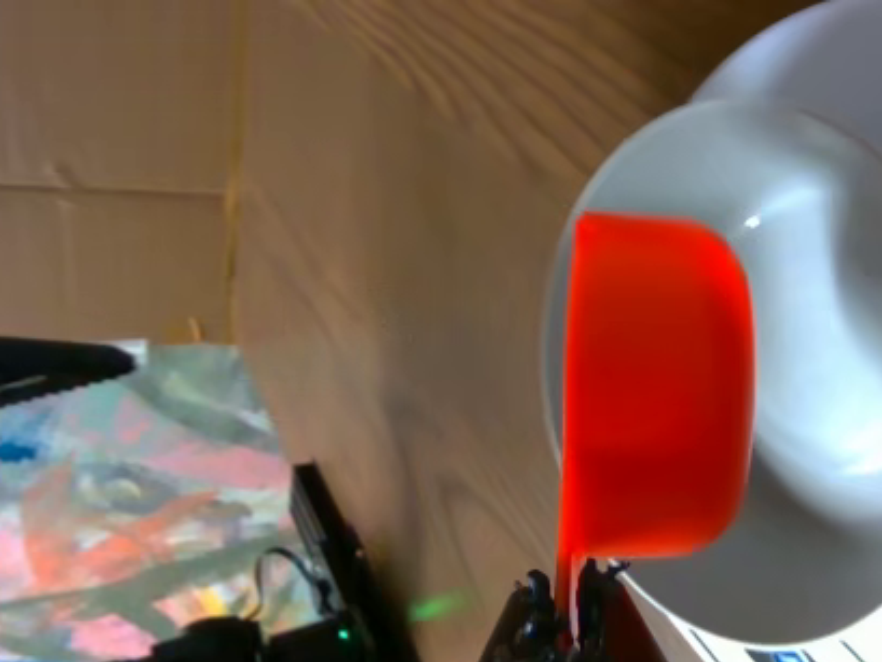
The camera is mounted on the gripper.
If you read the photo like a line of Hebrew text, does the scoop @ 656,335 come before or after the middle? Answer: before
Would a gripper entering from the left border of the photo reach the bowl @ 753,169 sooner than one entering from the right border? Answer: no
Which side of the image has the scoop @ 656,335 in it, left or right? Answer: right
